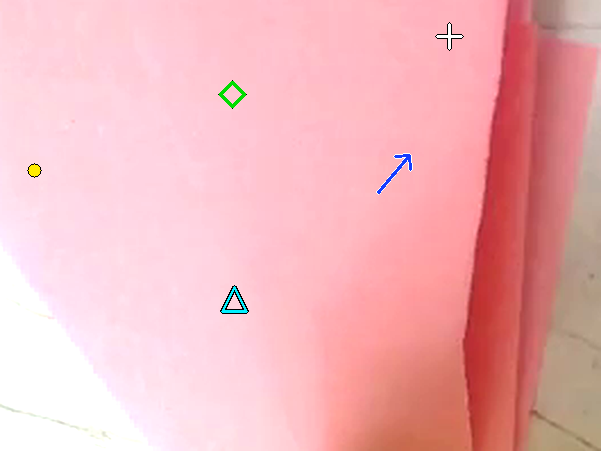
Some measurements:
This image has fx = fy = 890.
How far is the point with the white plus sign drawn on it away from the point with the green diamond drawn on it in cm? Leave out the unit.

2.1

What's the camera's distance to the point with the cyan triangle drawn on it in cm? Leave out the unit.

8.8

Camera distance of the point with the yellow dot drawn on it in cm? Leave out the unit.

9.8

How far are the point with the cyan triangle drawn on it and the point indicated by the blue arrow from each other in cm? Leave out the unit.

2.6

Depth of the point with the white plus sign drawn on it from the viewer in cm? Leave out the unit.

6.6

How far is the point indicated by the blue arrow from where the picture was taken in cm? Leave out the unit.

7.1

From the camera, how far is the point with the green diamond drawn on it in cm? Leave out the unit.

7.8

